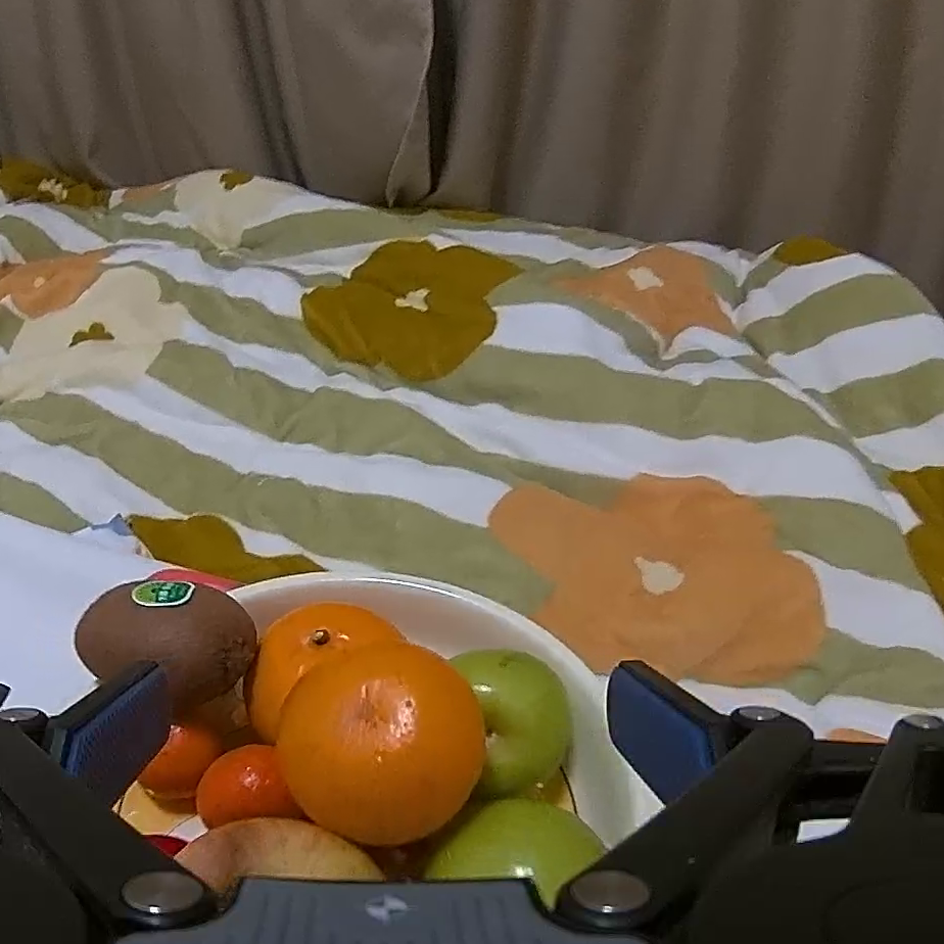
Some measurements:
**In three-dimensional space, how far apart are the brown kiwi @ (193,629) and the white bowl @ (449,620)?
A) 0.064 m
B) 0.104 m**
B)

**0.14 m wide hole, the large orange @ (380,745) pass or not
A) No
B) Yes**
B)

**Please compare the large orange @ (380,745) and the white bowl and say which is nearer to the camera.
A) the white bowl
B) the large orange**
B)

